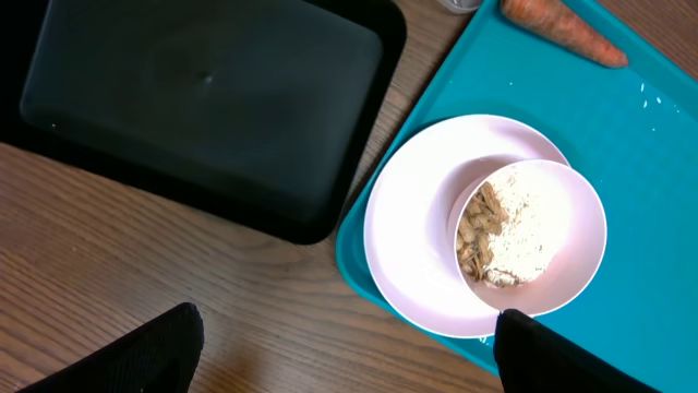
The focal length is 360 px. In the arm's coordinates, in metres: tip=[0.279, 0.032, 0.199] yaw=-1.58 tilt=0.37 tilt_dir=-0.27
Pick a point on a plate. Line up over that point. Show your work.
Plate: pixel (471, 143)
Where the gripper would land: (324, 214)
Error right in the picture ≈ 0.119 m
Error up in the picture ≈ 0.059 m
Picture right, in the arm's axes = (cos(yaw), sin(yaw)) = (cos(-1.58), sin(-1.58)) = (-0.009, -1.000)
Picture up, in the arm's axes = (-sin(yaw), cos(yaw)) = (1.000, -0.009)
Move = error right × picture right + error up × picture up = 0.119 × (-0.009, -1.000) + 0.059 × (1.000, -0.009) = (0.058, -0.120) m
Target = tip + move = (0.279, 0.032) + (0.058, -0.120) = (0.337, -0.088) m
Length of the move = √(0.058² + (-0.120)²) = 0.133 m
Lined up before moving (within 0.02 m)? 0.133 ≥ 0.02, so no
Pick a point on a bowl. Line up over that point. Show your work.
Bowl: pixel (541, 295)
Where the gripper would land: (324, 214)
Error right in the picture ≈ 0.176 m
Error up in the picture ≈ -0.064 m
Picture right, in the arm's axes = (cos(yaw), sin(yaw)) = (cos(-1.58), sin(-1.58)) = (-0.009, -1.000)
Picture up, in the arm's axes = (-sin(yaw), cos(yaw)) = (1.000, -0.009)
Move = error right × picture right + error up × picture up = 0.176 × (-0.009, -1.000) + (-0.064) × (1.000, -0.009) = (-0.066, -0.175) m
Target = tip + move = (0.279, 0.032) + (-0.066, -0.175) = (0.213, -0.143) m
Length of the move = √((-0.066)² + (-0.175)²) = 0.187 m
Lined up before moving (within 0.02 m)? 0.187 ≥ 0.02, so no
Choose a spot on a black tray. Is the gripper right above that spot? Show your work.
Black tray: pixel (207, 99)
Where the gripper would land: (324, 214)
Error right in the picture ≈ -0.093 m
Error up in the picture ≈ 0.091 m
Picture right, in the arm's axes = (cos(yaw), sin(yaw)) = (cos(-1.58), sin(-1.58)) = (-0.009, -1.000)
Picture up, in the arm's axes = (-sin(yaw), cos(yaw)) = (1.000, -0.009)
Move = error right × picture right + error up × picture up = -0.093 × (-0.009, -1.000) + 0.091 × (1.000, -0.009) = (0.092, 0.092) m
Target = tip + move = (0.279, 0.032) + (0.092, 0.092) = (0.371, 0.124) m
Length of the move = √(0.092² + 0.092²) = 0.130 m
Lined up (within 0.02 m)? 0.130 ≥ 0.02, so no
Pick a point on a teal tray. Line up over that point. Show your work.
Teal tray: pixel (624, 135)
Where the gripper would land: (324, 214)
Error right in the picture ≈ 0.264 m
Error up in the picture ≈ 0.068 m
Picture right, in the arm's axes = (cos(yaw), sin(yaw)) = (cos(-1.58), sin(-1.58)) = (-0.009, -1.000)
Picture up, in the arm's axes = (-sin(yaw), cos(yaw)) = (1.000, -0.009)
Move = error right × picture right + error up × picture up = 0.264 × (-0.009, -1.000) + 0.068 × (1.000, -0.009) = (0.066, -0.265) m
Target = tip + move = (0.279, 0.032) + (0.066, -0.265) = (0.345, -0.233) m
Length of the move = √(0.066² + (-0.265)²) = 0.273 m
Lined up before moving (within 0.02 m)? 0.273 ≥ 0.02, so no
